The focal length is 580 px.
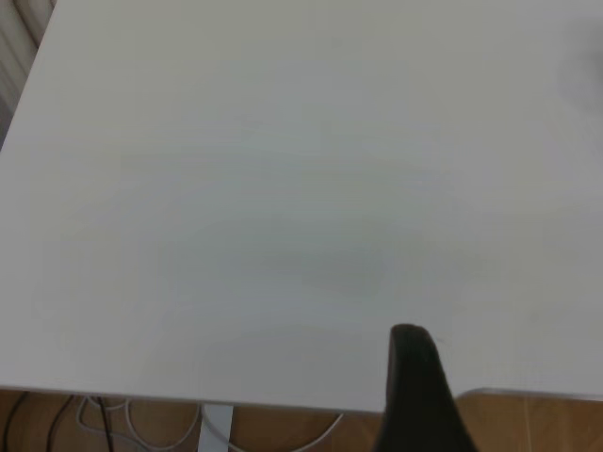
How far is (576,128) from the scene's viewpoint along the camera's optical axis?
56.3 centimetres

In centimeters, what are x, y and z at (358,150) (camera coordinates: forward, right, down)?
(55.3, 4.9, -8.0)

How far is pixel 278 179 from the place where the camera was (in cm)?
53.9

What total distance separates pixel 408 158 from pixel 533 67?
17.5 centimetres

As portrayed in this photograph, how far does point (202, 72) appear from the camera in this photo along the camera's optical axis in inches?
23.44

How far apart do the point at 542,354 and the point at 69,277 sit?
15.60 inches

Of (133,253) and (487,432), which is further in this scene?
(487,432)

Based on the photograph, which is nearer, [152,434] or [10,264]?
[10,264]

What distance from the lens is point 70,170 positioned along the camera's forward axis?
1.783 feet

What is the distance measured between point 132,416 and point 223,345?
1.119 meters

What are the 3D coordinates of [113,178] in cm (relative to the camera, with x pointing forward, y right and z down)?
(54.0, -18.1, -5.1)

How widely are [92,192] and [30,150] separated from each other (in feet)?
0.265

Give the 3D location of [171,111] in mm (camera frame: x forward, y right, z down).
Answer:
(574, -135, -120)

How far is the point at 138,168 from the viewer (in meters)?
0.545

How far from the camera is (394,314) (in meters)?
0.480

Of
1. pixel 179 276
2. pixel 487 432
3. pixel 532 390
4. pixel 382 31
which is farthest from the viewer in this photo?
pixel 487 432

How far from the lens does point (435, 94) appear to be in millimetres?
582

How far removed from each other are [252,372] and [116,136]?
26.9 cm

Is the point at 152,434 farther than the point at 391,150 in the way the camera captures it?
Yes

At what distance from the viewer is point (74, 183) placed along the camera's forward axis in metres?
0.538

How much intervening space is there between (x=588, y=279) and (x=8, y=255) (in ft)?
1.630

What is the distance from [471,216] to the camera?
52.1cm

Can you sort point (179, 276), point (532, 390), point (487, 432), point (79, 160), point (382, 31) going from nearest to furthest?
point (532, 390) → point (179, 276) → point (79, 160) → point (382, 31) → point (487, 432)
